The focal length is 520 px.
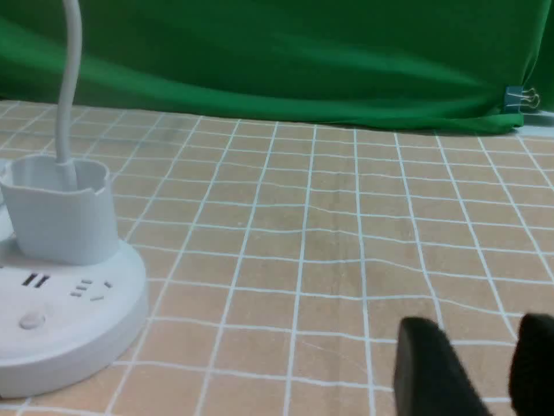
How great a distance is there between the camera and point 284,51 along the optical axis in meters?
0.65

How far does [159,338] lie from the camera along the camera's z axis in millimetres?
336

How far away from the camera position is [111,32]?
66.4cm

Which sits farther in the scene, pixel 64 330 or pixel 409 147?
pixel 409 147

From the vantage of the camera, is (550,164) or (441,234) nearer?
(441,234)

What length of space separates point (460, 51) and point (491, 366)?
415 millimetres

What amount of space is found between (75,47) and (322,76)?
393mm

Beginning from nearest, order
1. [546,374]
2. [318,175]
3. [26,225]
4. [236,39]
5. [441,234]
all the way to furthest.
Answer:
[546,374] → [26,225] → [441,234] → [318,175] → [236,39]

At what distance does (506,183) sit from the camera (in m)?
0.56

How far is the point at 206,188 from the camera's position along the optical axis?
1.683 feet

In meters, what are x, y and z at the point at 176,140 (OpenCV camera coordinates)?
(-0.116, -0.079, 0.606)

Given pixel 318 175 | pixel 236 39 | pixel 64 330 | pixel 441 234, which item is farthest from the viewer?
pixel 236 39

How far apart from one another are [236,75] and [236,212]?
267 millimetres

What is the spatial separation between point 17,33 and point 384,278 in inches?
22.91

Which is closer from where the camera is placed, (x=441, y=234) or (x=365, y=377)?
(x=365, y=377)

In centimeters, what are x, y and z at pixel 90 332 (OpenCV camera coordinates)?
(-10.6, 7.1, 29.9)

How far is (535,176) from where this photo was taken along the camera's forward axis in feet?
1.89

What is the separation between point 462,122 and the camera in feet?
2.17

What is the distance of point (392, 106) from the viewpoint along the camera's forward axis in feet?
2.21

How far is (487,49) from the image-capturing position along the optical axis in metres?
0.62

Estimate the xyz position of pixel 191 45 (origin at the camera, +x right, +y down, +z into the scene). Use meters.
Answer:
(-0.107, -0.204, 0.661)

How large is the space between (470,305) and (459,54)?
35.8 cm
